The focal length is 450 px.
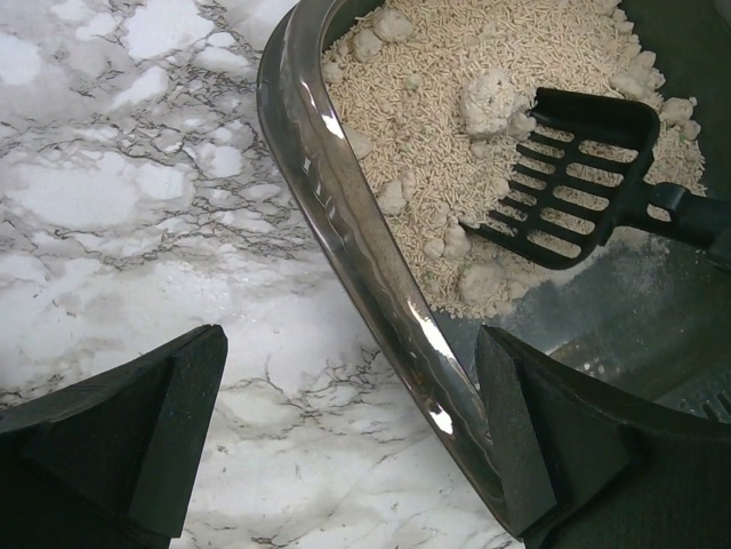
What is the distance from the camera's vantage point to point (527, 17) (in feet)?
0.93

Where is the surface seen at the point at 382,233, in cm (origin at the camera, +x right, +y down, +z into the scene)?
(0.6, -2.1, 20.5)

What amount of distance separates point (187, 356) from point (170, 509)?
37 millimetres

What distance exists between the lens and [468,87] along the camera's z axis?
277 mm

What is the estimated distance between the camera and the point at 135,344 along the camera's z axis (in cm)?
29.8

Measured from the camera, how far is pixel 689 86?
0.28 metres

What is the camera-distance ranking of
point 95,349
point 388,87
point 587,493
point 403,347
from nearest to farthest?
point 587,493 → point 403,347 → point 388,87 → point 95,349

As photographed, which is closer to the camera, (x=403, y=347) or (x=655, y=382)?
(x=403, y=347)

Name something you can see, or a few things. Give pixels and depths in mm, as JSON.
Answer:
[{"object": "litter among clumps", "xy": [440, 149], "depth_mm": 283}]

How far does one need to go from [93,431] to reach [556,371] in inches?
3.67

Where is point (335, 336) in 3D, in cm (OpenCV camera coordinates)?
(-2.3, 3.8, 30.4)

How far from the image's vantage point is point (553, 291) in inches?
11.98

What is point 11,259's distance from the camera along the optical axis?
29.4 cm

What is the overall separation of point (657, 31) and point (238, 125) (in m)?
0.27

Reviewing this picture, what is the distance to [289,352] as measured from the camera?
30.2 centimetres

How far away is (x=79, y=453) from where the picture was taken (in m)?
0.07

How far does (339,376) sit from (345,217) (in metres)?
0.14

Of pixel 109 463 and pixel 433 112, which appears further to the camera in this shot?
pixel 433 112
